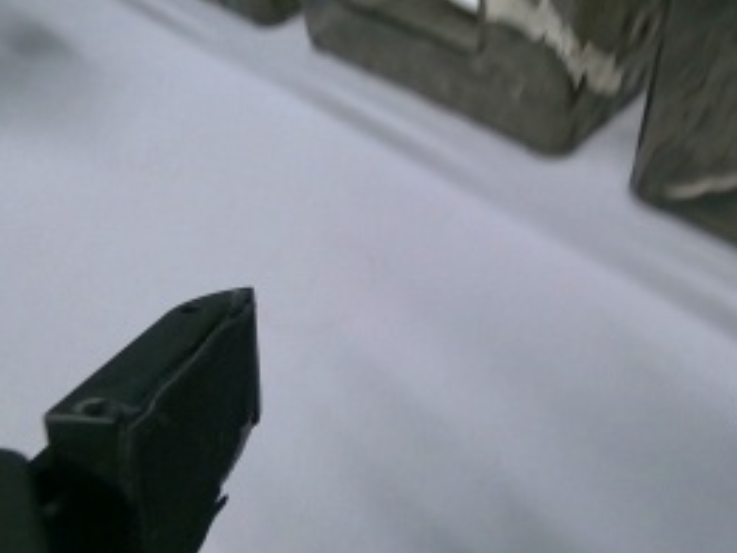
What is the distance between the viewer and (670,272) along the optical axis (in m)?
0.176

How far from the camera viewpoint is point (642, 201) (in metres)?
0.197

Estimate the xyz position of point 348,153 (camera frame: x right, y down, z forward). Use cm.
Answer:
(-0.7, -4.7, 23.8)

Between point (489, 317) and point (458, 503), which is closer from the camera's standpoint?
point (458, 503)

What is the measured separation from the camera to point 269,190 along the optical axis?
0.758 ft

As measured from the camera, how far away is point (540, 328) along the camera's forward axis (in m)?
0.172

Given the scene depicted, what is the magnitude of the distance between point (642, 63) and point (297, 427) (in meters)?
0.184

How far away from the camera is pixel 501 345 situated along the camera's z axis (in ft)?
0.559

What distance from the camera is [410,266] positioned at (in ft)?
0.642

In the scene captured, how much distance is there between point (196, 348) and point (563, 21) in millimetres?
159

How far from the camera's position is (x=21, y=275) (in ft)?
0.731

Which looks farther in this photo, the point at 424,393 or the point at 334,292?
the point at 334,292

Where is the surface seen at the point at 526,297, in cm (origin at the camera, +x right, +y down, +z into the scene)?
(4.8, 0.6, 17.9)

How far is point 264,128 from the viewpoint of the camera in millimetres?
258

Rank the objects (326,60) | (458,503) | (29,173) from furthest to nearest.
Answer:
(326,60)
(29,173)
(458,503)

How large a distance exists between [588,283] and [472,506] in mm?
76

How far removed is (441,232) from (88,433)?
0.152 m

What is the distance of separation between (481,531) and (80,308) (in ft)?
0.474

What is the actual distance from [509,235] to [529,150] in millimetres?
43

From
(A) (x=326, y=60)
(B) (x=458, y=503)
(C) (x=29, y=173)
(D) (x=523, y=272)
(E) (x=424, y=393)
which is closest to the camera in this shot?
(B) (x=458, y=503)

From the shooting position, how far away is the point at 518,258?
19.0cm

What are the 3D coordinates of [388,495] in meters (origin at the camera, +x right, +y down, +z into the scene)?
(0.005, 0.053, 0.149)

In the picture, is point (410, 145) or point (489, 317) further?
point (410, 145)
